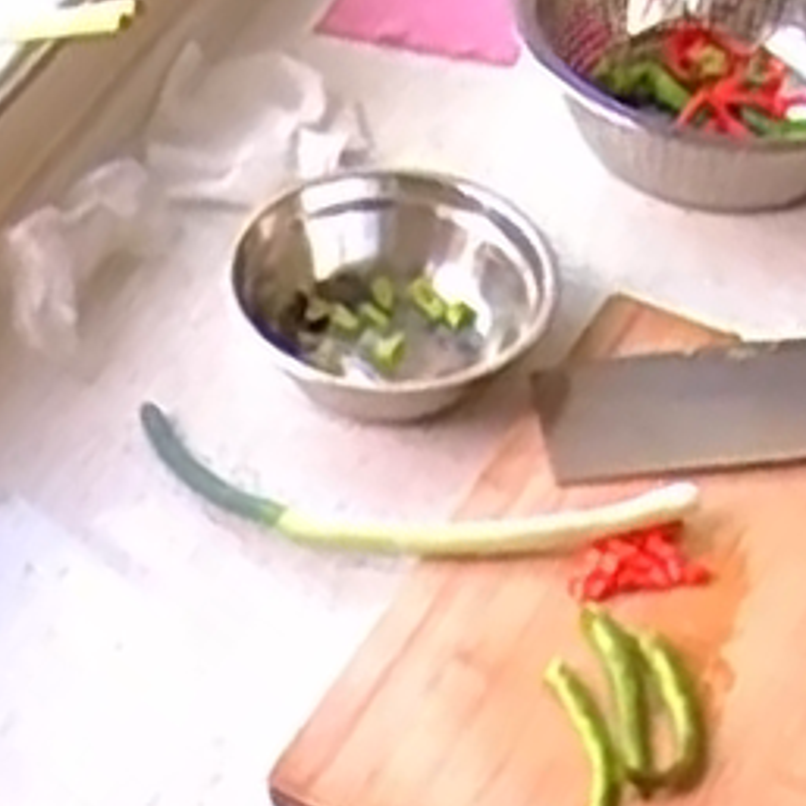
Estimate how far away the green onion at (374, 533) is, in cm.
88.6
